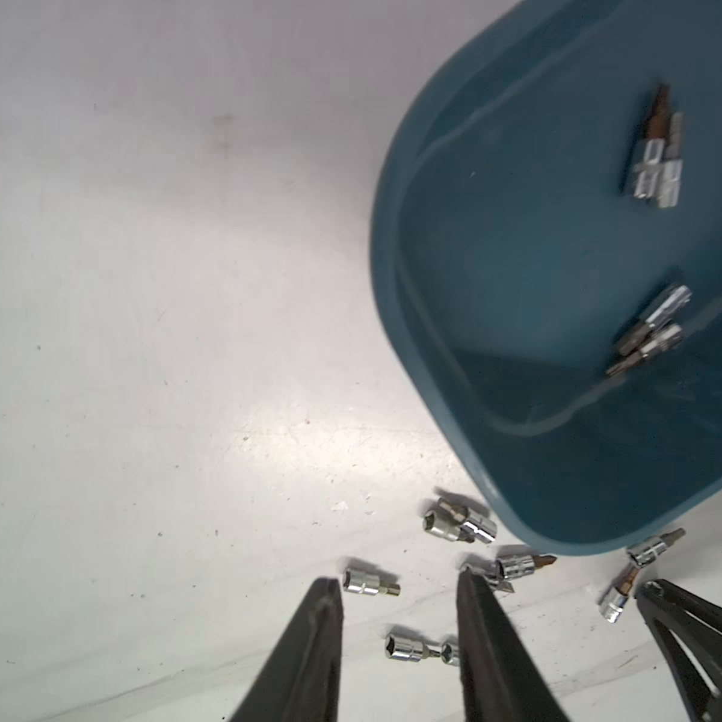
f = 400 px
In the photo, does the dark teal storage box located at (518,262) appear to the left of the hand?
nope
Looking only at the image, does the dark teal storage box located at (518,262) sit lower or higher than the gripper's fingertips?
higher
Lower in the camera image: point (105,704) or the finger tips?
point (105,704)
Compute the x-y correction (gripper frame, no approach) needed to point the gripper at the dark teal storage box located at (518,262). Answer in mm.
right: 61, up: 45
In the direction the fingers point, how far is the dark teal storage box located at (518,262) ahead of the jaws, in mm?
110
